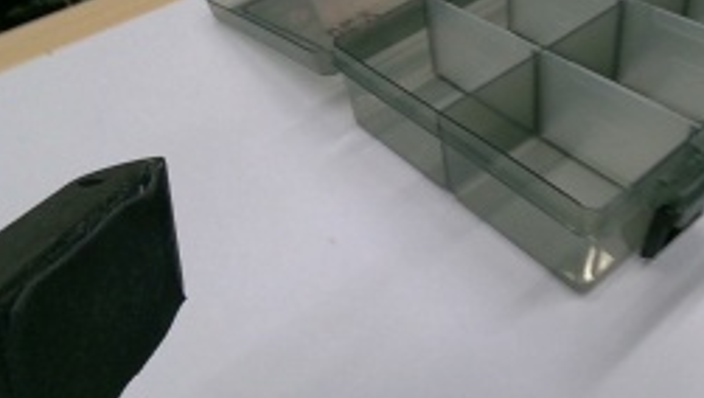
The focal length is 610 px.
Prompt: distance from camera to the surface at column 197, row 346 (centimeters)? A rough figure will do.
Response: 20 centimeters

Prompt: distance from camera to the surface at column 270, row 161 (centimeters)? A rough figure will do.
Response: 26 centimeters

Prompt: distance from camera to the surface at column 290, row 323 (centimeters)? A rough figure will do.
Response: 20 centimeters

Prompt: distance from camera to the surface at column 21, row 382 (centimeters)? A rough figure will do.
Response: 7 centimeters

